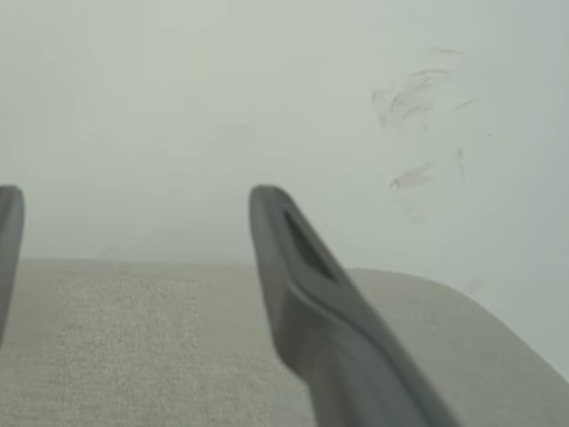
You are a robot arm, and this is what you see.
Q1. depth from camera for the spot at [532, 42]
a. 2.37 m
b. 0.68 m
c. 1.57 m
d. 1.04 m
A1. b

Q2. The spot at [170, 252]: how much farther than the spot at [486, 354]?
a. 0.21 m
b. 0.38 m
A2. a

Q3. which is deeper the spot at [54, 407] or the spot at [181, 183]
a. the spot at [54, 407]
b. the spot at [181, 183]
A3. b

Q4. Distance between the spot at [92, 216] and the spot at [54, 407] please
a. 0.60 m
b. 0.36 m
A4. b

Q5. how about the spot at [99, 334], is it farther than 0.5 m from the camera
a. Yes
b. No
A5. b

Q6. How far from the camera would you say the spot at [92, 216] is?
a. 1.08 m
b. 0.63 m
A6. b

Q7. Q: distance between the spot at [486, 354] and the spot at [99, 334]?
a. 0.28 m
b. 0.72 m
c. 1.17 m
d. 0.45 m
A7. a

